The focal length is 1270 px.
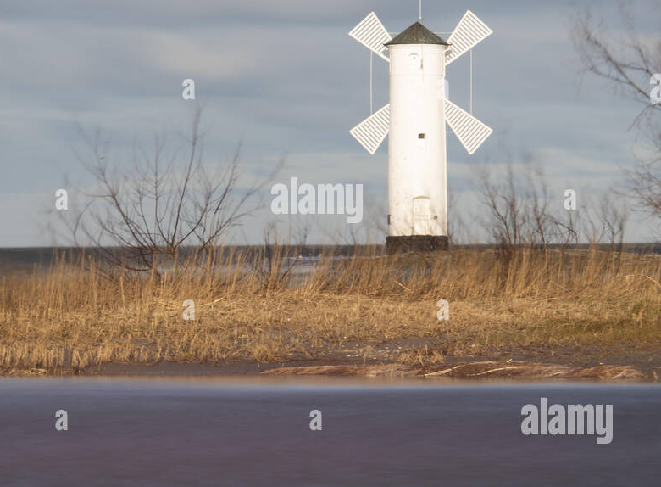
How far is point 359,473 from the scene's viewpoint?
25.4ft

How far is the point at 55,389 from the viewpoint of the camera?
1164 centimetres

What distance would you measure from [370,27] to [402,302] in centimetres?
1853

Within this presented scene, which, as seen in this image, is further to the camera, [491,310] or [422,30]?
[422,30]

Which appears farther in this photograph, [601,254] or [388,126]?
[388,126]

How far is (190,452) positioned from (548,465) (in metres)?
2.33

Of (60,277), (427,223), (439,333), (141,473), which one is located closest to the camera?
(141,473)

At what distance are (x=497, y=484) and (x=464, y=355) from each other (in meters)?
6.53

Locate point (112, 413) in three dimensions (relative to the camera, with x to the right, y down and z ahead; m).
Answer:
(-1.73, 1.35, 10.10)

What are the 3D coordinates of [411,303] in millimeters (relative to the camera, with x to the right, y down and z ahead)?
(1229, 907, 19361)

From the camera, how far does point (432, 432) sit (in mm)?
9216

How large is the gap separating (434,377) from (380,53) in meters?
24.7

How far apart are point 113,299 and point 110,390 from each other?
22.9 ft

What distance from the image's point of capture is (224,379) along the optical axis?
12.5m

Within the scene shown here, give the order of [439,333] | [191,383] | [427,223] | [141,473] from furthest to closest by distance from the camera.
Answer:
1. [427,223]
2. [439,333]
3. [191,383]
4. [141,473]

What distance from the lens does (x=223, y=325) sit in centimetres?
1668

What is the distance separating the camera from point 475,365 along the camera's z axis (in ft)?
42.6

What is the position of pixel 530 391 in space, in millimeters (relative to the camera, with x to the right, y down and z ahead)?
(1787, 1324, 11430)

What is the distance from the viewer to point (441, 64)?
3577 cm

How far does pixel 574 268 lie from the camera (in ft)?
69.7

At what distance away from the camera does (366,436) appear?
9.05 metres

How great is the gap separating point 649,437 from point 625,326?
7.35m

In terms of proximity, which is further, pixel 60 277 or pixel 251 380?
pixel 60 277
